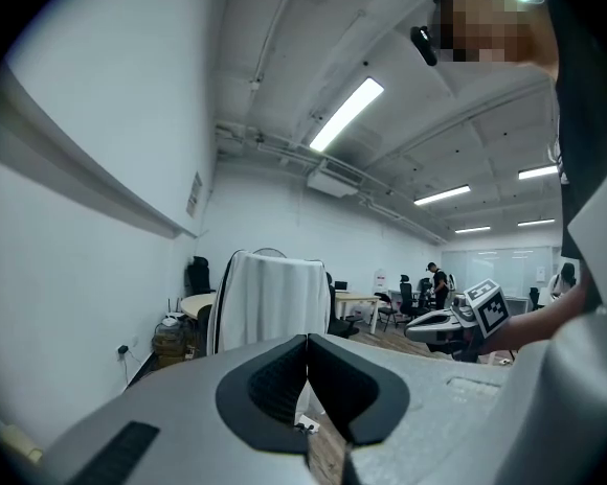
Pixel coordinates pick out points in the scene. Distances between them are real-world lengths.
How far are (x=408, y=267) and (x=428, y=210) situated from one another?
203.5 cm

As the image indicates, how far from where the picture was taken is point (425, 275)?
527.5cm

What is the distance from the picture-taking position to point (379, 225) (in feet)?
14.18

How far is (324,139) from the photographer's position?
1926 mm

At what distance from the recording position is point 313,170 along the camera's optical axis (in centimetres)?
310.6

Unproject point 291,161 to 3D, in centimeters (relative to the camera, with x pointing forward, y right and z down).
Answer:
(329.2, -27.0, -177.9)

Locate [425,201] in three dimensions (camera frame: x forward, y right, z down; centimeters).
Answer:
(305.1, 277.9, -99.8)

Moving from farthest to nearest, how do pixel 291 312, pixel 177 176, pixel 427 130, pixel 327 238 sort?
pixel 327 238, pixel 427 130, pixel 177 176, pixel 291 312

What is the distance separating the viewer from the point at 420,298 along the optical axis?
3.80m

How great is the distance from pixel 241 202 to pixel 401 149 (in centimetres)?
318.5

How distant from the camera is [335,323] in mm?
1807

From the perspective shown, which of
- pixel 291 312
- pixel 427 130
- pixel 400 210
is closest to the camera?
pixel 291 312

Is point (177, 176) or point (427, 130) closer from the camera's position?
point (177, 176)

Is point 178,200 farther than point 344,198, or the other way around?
point 344,198

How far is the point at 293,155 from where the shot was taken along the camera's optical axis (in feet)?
9.10

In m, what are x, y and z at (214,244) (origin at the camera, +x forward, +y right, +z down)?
(2.600, -1.575, 0.011)

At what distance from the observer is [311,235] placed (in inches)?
133.98

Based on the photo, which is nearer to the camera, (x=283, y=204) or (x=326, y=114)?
(x=326, y=114)

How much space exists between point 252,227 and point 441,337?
3.01 meters

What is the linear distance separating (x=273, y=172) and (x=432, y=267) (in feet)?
14.33

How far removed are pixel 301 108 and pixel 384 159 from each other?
1.94 m

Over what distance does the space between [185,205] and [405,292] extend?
14.491 ft

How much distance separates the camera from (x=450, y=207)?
168.82 inches
